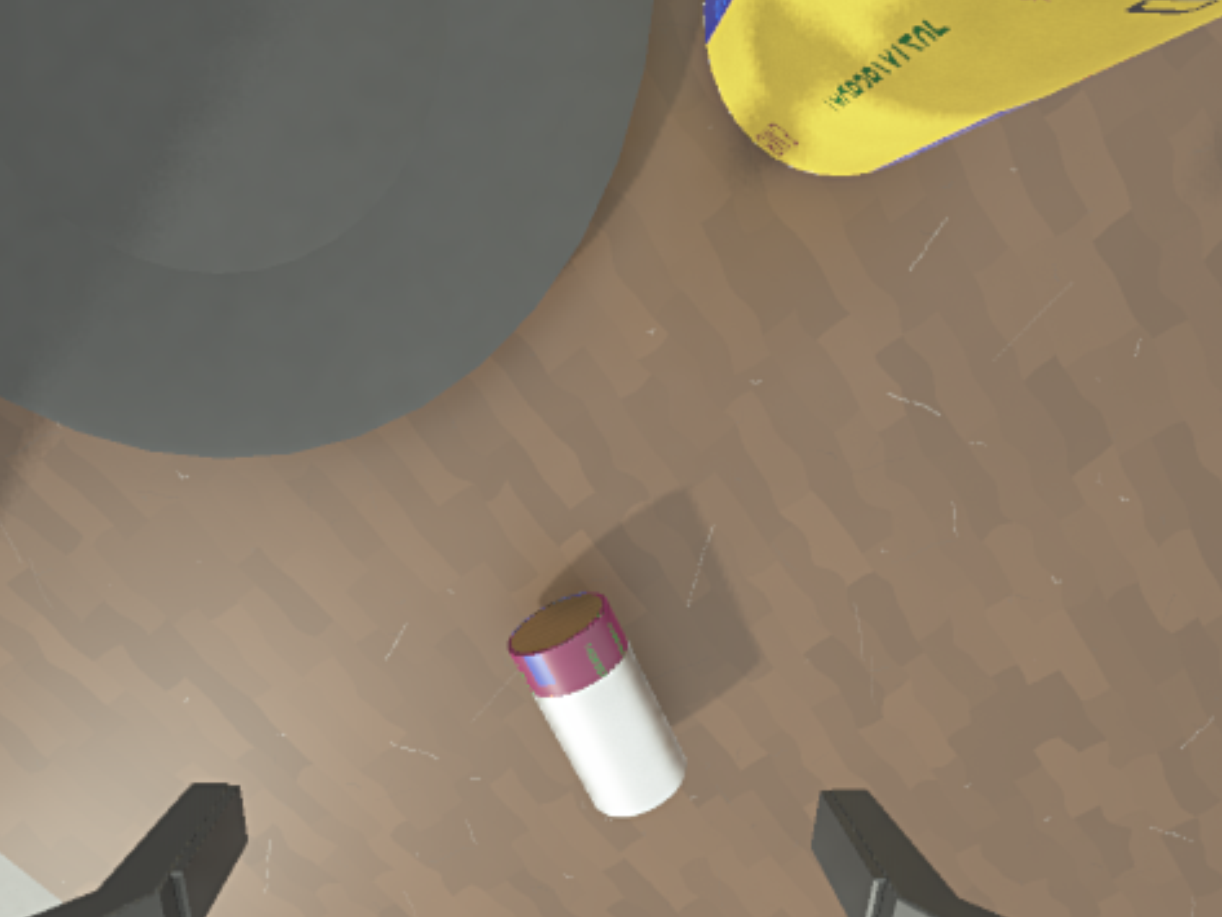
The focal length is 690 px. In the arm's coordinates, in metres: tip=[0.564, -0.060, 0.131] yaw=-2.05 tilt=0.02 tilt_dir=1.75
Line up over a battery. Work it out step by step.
Battery: at (600, 703)
Spot straight below the gripper: (538, 593)
Error right in the picture ~ 0.019 m
Error up in the picture ~ -0.021 m
Picture right, in the arm's axes = (cos(yaw), sin(yaw)) = (cos(-2.05), sin(-2.05)) = (-0.461, -0.887)
Picture up, in the arm's axes = (-sin(yaw), cos(yaw)) = (0.887, -0.461)
Move = error right * picture right + error up * picture up = 0.019 * (-0.461, -0.887) + (-0.021) * (0.887, -0.461) = (-0.027, -0.007) m
New position = tip + move = (0.564, -0.060) + (-0.027, -0.007) = (0.537, -0.067) m
Distance to move = sqrt((-0.027)**2 + (-0.007)**2) = 0.028 m
Lined up already (within 0.02 m)? 0.028 >= 0.02, so no
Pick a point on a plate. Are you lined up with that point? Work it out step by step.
Plate: at (192, 158)
Spot straight below the gripper: (538, 593)
Error right in the picture ~ -0.090 m
Error up in the picture ~ 0.119 m
Picture right, in the arm's axes = (cos(yaw), sin(yaw)) = (cos(-2.05), sin(-2.05)) = (-0.461, -0.887)
Picture up, in the arm's axes = (-sin(yaw), cos(yaw)) = (0.887, -0.461)
Move = error right * picture right + error up * picture up = -0.090 * (-0.461, -0.887) + 0.119 * (0.887, -0.461) = (0.147, 0.025) m
New position = tip + move = (0.564, -0.060) + (0.147, 0.025) = (0.711, -0.035) m
Distance to move = sqrt(0.147**2 + 0.025**2) = 0.149 m
Lined up (within 0.02 m)? 0.149 >= 0.02, so no
